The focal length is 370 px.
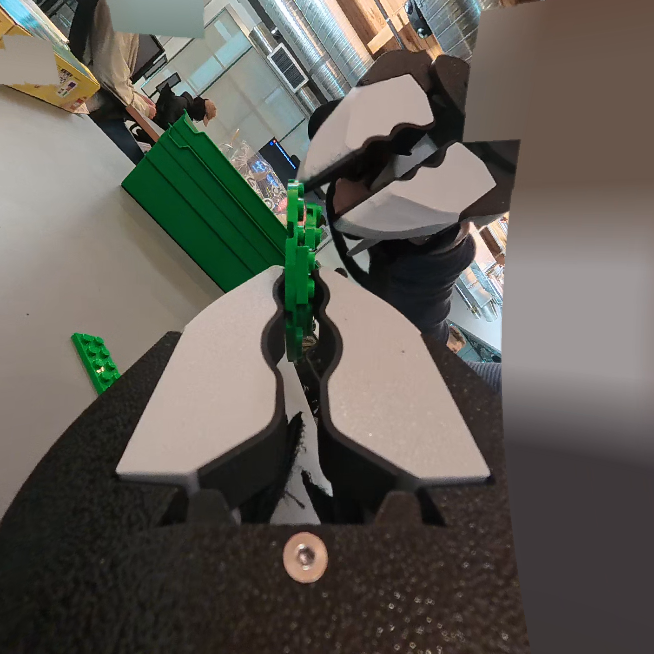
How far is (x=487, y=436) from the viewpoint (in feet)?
0.24

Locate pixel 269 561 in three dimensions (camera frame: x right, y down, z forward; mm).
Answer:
(-8, 31, 51)

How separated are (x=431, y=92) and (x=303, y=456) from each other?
0.28m

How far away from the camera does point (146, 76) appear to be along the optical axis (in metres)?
3.77

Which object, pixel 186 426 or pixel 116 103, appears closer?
pixel 186 426

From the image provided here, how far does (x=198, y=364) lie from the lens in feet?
0.28

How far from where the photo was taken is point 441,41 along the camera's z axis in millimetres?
2526

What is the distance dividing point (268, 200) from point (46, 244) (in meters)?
1.73

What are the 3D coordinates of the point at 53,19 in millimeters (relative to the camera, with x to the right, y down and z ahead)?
(-1905, -2135, 2318)

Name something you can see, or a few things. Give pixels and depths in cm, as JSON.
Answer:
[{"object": "small green plate", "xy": [96, 361], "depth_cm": 17.3}, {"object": "green bin", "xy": [202, 209], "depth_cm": 48.6}, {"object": "green plate assembly", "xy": [296, 238], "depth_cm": 10.6}]

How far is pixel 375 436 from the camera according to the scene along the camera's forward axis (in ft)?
0.24

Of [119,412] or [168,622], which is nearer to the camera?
[168,622]

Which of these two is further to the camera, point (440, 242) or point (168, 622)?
point (440, 242)

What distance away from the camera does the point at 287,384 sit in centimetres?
45.2

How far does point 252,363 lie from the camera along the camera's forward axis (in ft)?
0.28

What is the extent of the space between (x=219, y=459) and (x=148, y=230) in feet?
1.43

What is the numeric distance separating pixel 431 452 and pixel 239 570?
0.04 m

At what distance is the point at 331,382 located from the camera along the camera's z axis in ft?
0.27
